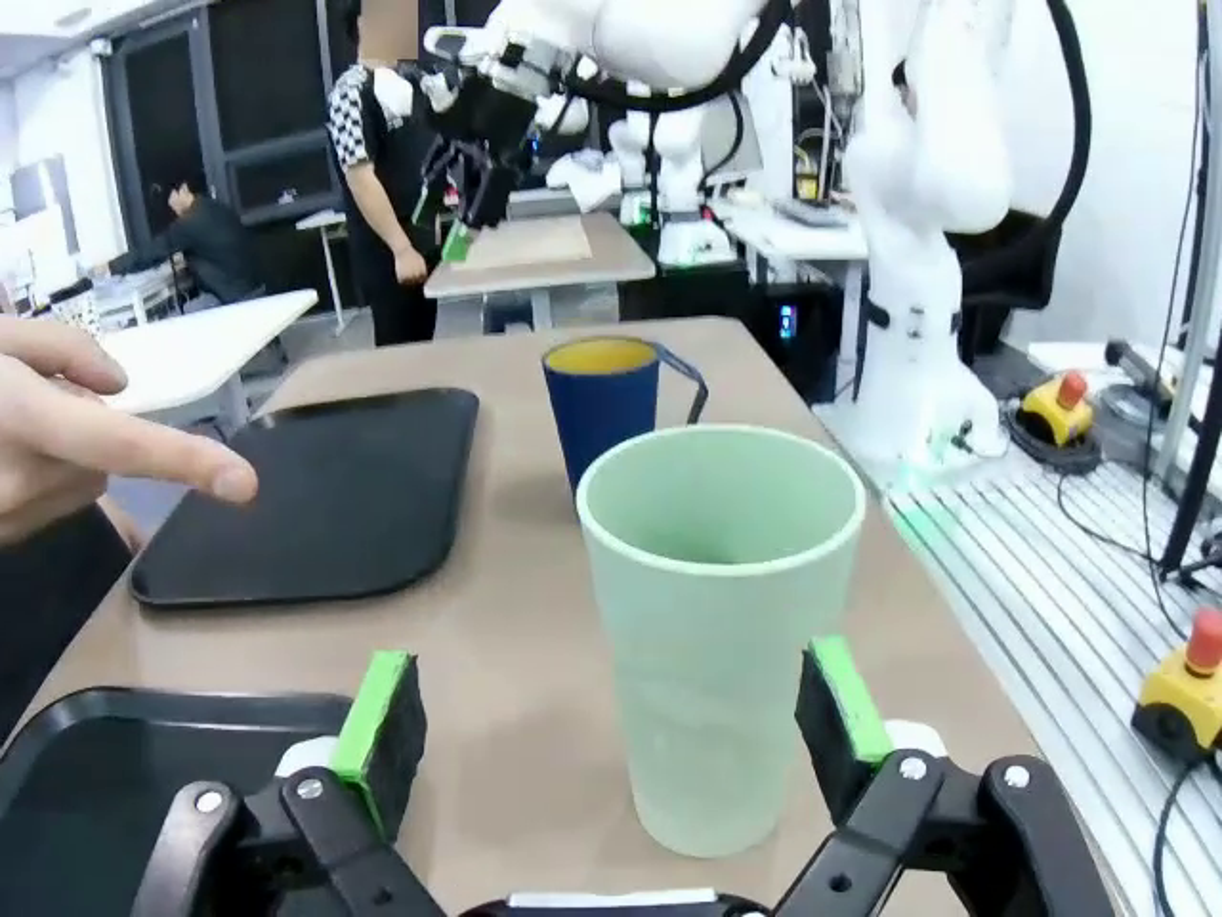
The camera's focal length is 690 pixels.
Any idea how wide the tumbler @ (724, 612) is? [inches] roughly 2.8 inches
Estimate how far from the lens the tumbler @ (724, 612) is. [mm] 177 millimeters.
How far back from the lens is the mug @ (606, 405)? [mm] 430 millimeters from the camera.
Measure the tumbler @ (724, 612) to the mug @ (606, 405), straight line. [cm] They're about 26.6 centimeters apart.
